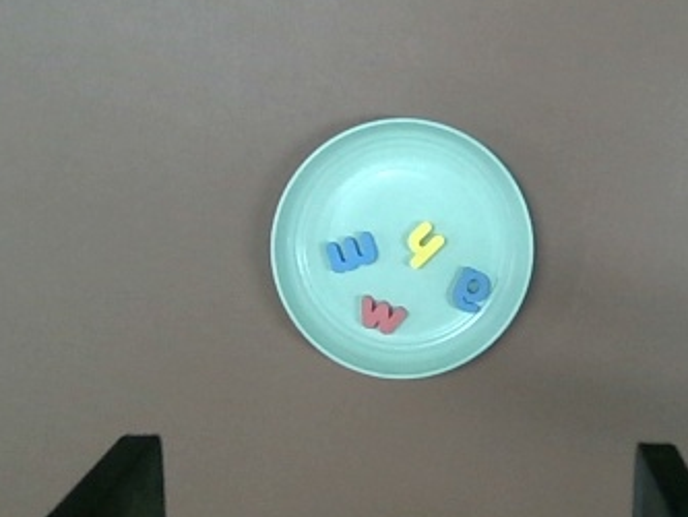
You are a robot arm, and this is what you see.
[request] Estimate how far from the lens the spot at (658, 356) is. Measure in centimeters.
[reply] 63.1 cm
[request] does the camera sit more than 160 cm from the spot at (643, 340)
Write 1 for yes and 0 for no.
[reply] 0
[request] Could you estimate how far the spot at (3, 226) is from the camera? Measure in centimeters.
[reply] 66.0 cm
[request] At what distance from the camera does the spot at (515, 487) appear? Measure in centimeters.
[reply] 65.7 cm
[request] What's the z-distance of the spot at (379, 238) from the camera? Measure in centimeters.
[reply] 63.3 cm
